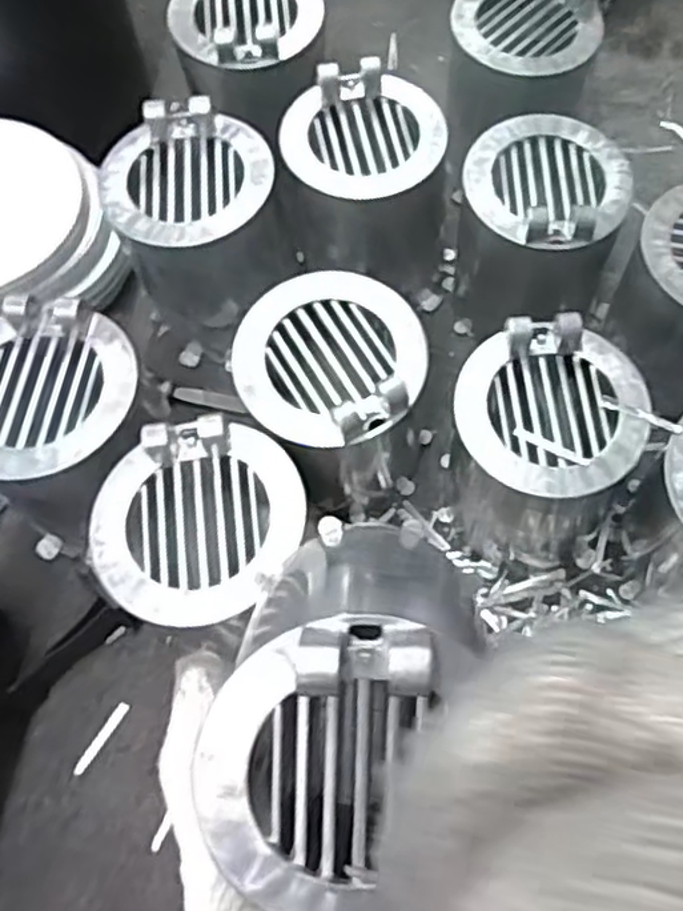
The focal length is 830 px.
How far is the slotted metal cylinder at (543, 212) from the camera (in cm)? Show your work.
Edge pixels: (543, 114), (543, 319)
Actual span ≈ 11.8 cm
Apparent span = 319 - 114 = 205 px
Depth = focal length · actual span / apparent span = 830 · 11.8 / 205 = 47.8 cm
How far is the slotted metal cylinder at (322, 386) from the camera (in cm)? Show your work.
Edge pixels: (332, 270), (332, 511)
Actual span ≈ 12.2 cm
Apparent span = 511 - 270 = 241 px
Depth = focal length · actual span / apparent span = 830 · 12.2 / 241 = 42.0 cm
